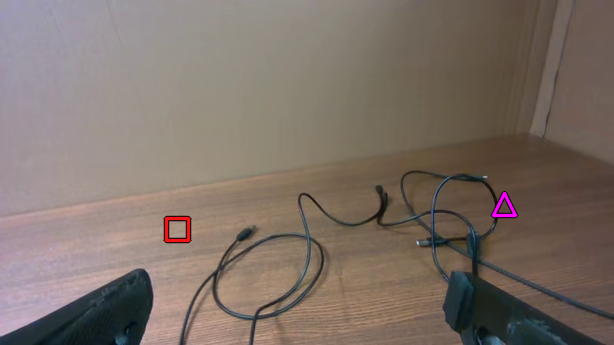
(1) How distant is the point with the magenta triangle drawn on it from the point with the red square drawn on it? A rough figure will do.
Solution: 49 cm
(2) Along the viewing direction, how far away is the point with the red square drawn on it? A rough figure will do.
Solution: 49 cm
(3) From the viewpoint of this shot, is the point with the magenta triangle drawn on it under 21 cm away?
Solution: no
